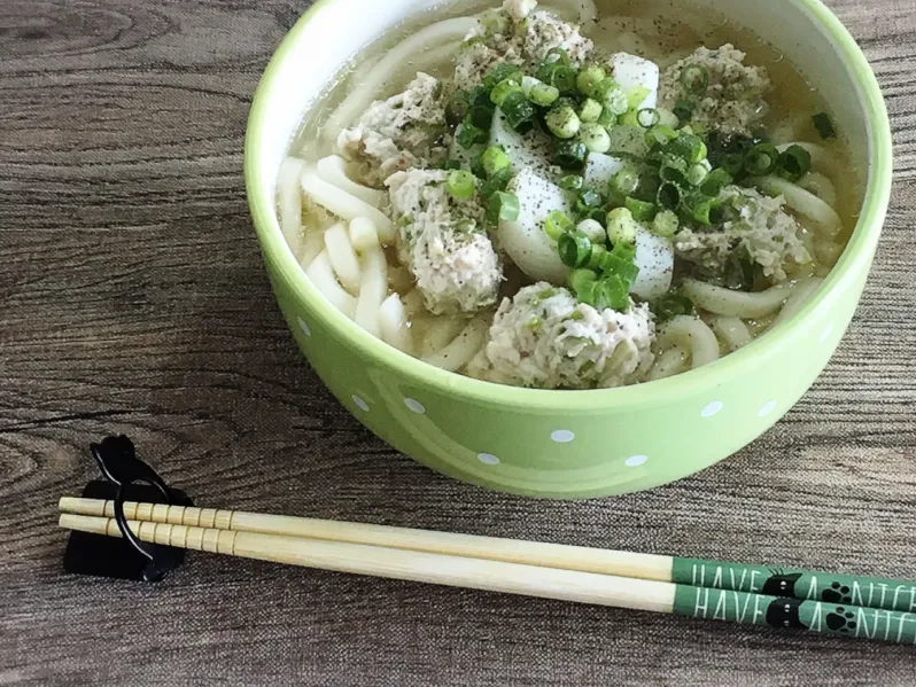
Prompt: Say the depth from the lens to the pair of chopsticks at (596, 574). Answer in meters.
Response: 0.372

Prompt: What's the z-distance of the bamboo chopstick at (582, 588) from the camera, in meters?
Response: 0.369

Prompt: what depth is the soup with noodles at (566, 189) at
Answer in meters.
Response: 0.389

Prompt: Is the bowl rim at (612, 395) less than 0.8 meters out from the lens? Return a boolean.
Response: true

